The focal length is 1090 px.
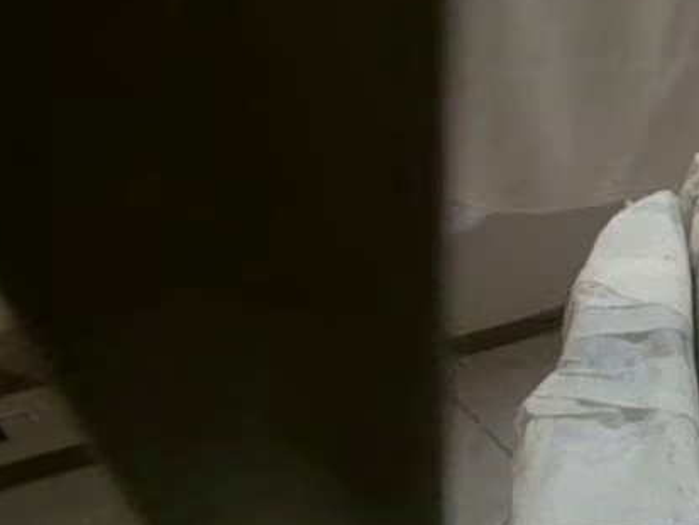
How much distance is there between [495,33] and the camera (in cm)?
62.8

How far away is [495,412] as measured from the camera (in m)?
0.918

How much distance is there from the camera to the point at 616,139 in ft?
2.397

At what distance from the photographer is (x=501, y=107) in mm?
682

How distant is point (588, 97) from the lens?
0.690 metres

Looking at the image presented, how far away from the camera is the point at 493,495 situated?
869mm

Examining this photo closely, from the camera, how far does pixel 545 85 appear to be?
674mm

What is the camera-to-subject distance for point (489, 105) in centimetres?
66.7

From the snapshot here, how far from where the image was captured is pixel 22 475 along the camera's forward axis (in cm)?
93.7
